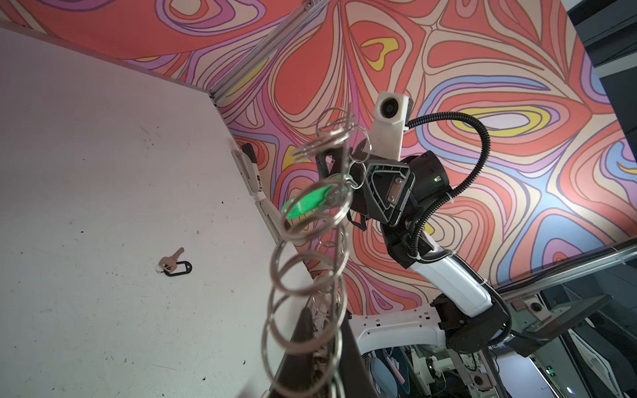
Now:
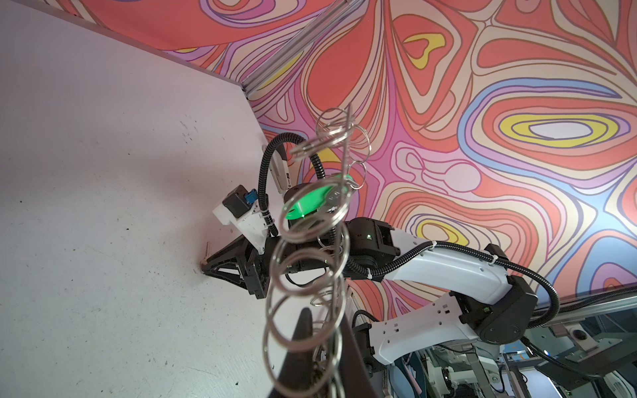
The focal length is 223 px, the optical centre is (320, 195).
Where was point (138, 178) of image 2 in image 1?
[94, 183]
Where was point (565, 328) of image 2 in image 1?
[524, 302]
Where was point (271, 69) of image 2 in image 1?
[238, 75]
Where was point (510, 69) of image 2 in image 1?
[456, 68]
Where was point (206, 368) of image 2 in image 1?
[170, 365]
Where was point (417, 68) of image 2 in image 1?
[375, 70]
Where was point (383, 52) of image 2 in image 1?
[343, 56]
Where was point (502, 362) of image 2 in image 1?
hidden
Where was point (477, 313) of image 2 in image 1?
moved
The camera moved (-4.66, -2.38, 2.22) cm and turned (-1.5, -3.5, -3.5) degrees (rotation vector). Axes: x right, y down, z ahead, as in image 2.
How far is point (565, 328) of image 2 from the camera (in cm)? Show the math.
In image 1: (524, 302)
Lens distortion: small, but non-square pixels can throw off triangulation
Estimated depth ≈ 62.8 cm
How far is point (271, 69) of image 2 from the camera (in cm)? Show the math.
In image 1: (238, 75)
Lens distortion: small, but non-square pixels can throw off triangulation
Estimated depth ≈ 76.6 cm
